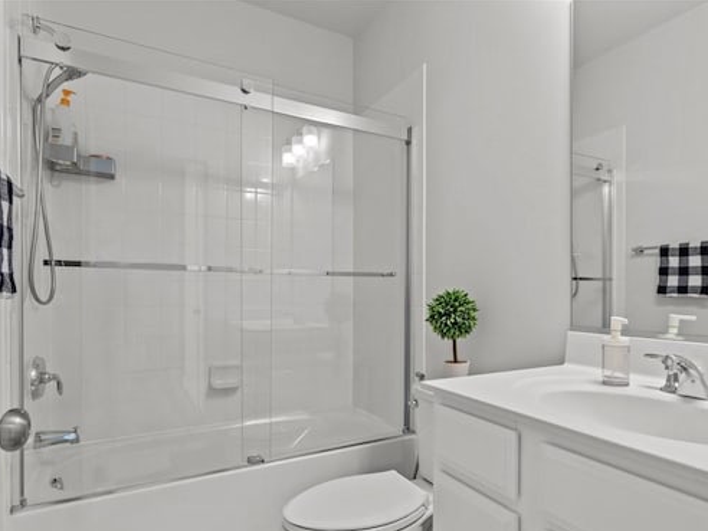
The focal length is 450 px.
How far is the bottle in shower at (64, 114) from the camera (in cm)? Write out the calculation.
Opposite edges: (64, 88), (63, 144)
Real size ≈ 21.1 cm
Apparent size = √((64 - 63)² + (144 - 88)²) = 56 px
Depth = focal length × real size / apparent size = 450 × 21.1 / 56 = 169.6 cm
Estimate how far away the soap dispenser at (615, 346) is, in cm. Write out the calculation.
Opposite edges: (617, 316), (615, 385)
Real size ≈ 17.0 cm
Apparent size = √((617 - 615)² + (385 - 316)²) = 69 px
Depth = focal length × real size / apparent size = 450 × 17.0 / 69 = 110.9 cm
